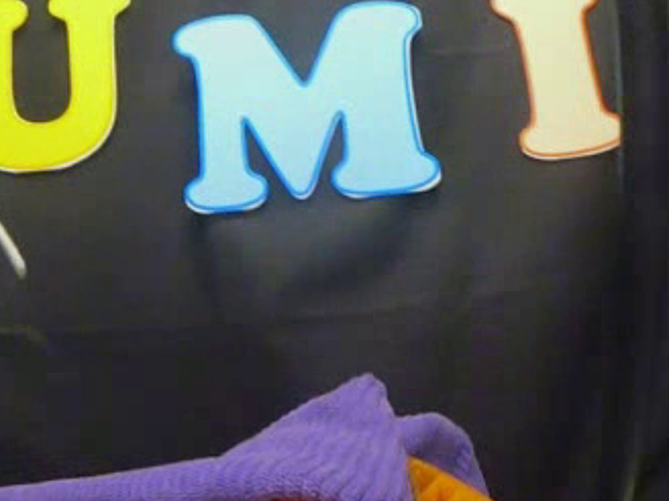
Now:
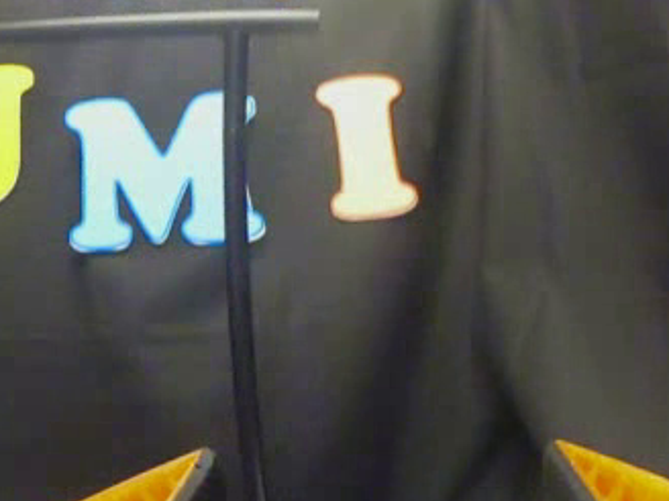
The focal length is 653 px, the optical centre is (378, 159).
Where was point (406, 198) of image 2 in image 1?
[611, 131]
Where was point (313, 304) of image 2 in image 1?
[498, 269]
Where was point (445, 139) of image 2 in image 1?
[637, 61]
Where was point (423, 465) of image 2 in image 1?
[611, 454]
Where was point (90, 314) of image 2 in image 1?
[215, 292]
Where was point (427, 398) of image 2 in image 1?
[623, 376]
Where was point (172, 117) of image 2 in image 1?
[313, 35]
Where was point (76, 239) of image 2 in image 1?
[193, 197]
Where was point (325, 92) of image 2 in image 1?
[504, 1]
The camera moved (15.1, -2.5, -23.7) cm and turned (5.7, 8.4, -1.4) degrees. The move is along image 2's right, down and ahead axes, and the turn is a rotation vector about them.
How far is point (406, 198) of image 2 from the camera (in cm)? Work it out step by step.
In image 1: (611, 131)
Lens distortion: too large to triangulate
Estimated depth ≈ 123.2 cm
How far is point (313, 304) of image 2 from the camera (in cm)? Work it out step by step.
In image 1: (498, 269)
Lens distortion: too large to triangulate
Estimated depth ≈ 115.7 cm
